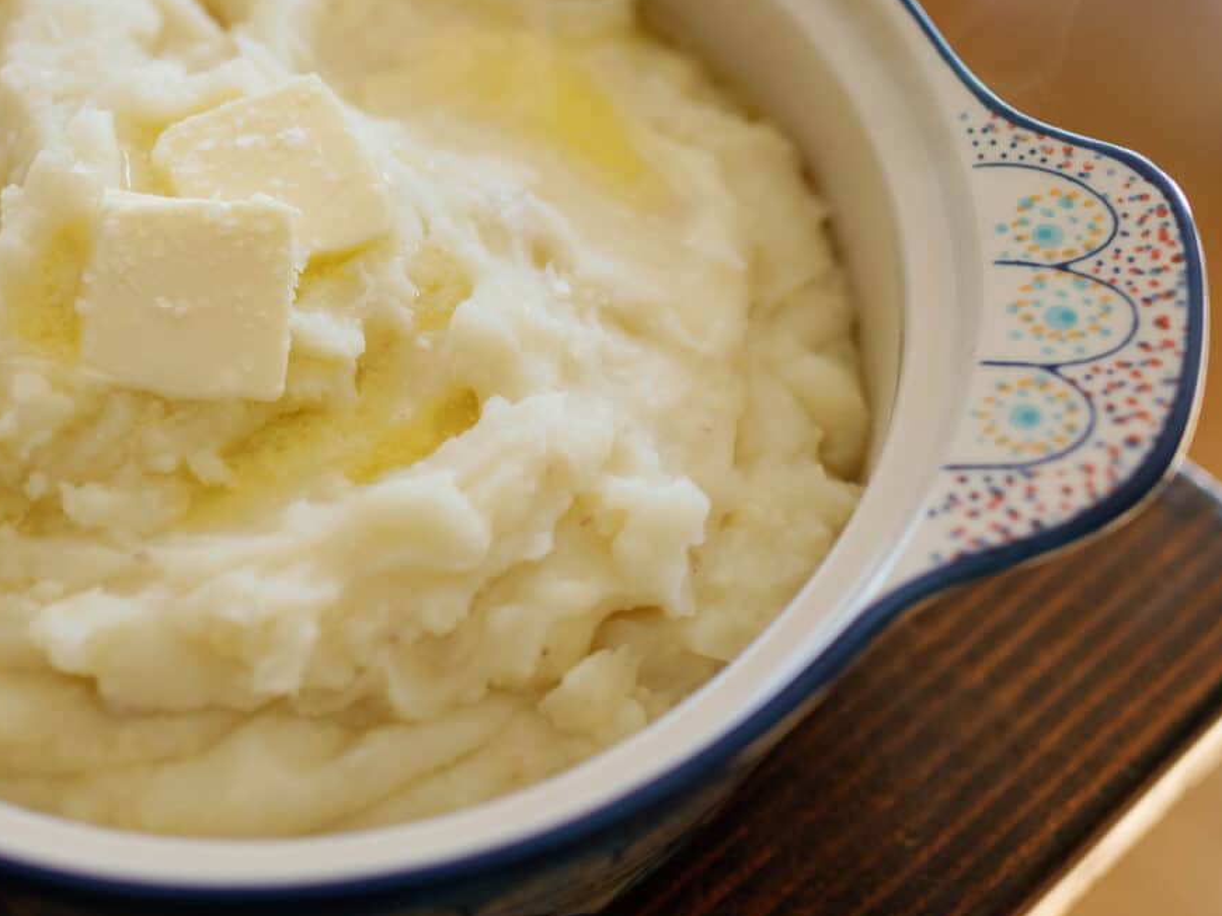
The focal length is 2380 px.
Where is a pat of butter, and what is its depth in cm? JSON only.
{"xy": [281, 162], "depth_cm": 39.3}
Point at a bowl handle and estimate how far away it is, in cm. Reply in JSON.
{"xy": [1066, 344], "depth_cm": 36.6}
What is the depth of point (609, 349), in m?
0.409
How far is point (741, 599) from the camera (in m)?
0.384
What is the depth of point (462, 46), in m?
0.457
